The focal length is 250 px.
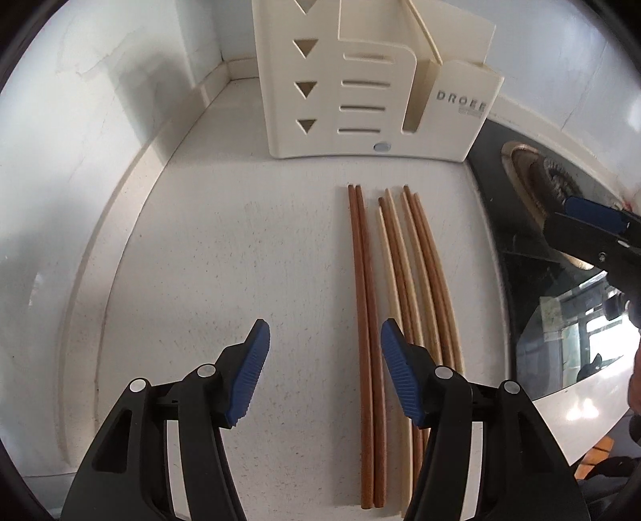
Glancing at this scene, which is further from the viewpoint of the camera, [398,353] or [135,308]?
[135,308]

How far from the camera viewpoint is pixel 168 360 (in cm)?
14.0

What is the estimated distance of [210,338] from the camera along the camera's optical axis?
0.148 meters

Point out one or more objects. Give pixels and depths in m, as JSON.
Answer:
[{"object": "chopsticks", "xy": [367, 280], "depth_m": 0.168}]

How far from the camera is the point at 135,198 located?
179 mm

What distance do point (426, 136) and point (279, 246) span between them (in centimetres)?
16.9

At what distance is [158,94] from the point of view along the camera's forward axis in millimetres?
176

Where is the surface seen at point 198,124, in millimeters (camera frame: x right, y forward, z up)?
(-163, 251, 184)

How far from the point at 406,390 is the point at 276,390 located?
89 millimetres

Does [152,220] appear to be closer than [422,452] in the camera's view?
No

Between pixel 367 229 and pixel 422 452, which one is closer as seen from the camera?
pixel 422 452

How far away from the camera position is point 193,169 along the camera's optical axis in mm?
214

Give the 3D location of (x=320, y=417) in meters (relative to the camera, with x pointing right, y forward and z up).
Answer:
(-0.002, 0.131, -0.092)

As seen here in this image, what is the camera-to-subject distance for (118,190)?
0.518 ft

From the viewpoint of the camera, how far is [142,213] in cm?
19.0

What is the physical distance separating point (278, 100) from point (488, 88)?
0.593 feet

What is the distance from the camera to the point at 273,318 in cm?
15.6

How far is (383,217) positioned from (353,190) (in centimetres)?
3.4
